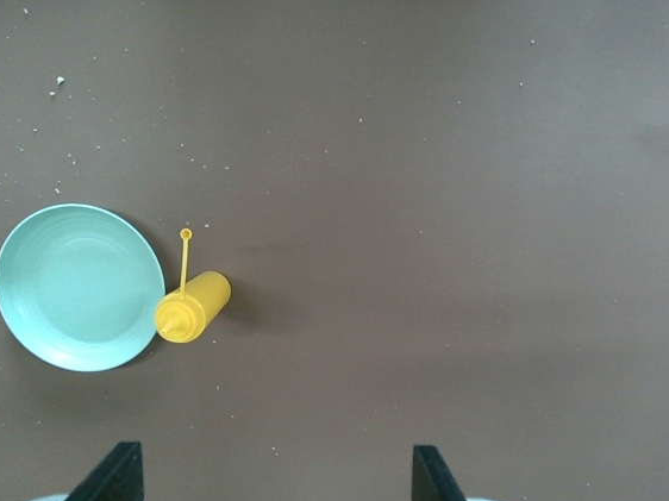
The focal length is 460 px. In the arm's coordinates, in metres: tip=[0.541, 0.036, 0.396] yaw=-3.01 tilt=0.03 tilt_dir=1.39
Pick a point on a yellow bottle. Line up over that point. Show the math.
Yellow bottle: at (188, 308)
Spot straight below the gripper: (303, 290)
Offset right in the image ≈ -0.098 m
Offset up in the image ≈ 0.007 m (measured in the arm's xy plane; from this camera angle, the point appears below the landing spot)
Image right, in the arm's axes = (cos(yaw), sin(yaw)) = (cos(-3.01), sin(-3.01)) = (-0.991, -0.131)
Image up, in the arm's axes = (-sin(yaw), cos(yaw)) = (0.131, -0.991)
Move = offset right × image right + offset up × image up = -0.098 × (-0.991, -0.131) + 0.007 × (0.131, -0.991) = (0.098, 0.006) m
Target = tip + move = (0.541, 0.036) + (0.098, 0.006) = (0.639, 0.042) m
Distance to move = √(0.098² + 0.006²) = 0.098 m
Lined up before moving (within 0.02 m)? 0.098 ≥ 0.02, so no
